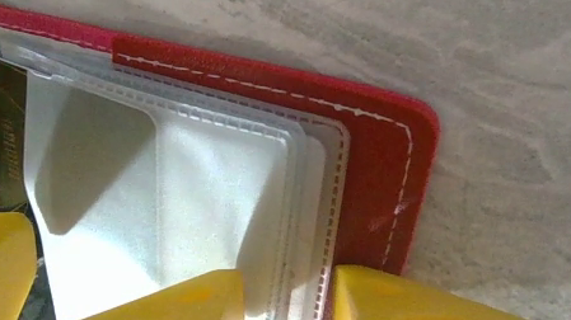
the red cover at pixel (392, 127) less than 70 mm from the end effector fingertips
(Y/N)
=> Y.
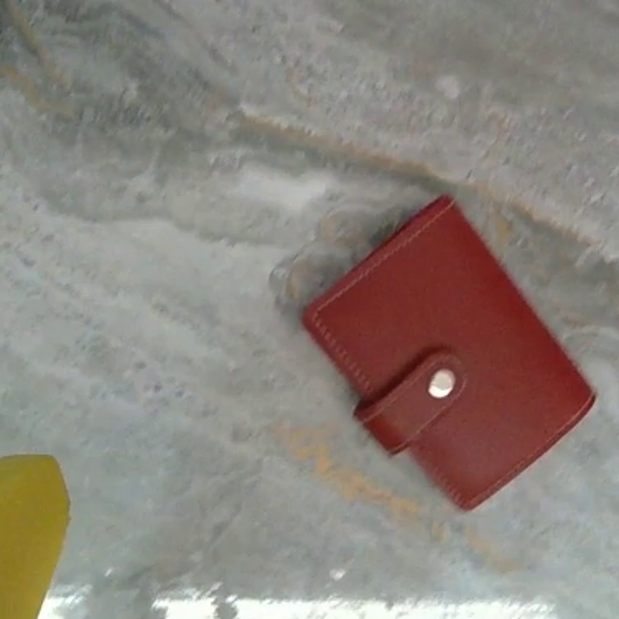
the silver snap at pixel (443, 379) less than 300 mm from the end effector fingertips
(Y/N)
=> Y.
